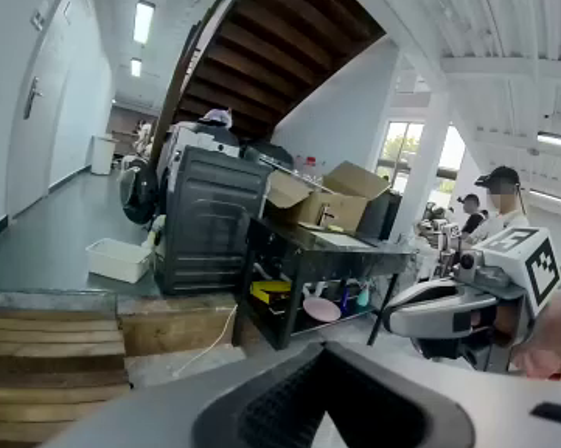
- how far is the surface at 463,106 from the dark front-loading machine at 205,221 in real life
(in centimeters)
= 346.2
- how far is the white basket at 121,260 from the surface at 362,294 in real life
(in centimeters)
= 163.3
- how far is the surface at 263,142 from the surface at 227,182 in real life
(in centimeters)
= 133.4
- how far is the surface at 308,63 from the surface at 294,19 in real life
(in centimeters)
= 53.6
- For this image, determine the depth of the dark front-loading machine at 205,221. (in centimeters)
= 129.8
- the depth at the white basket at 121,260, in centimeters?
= 126.3
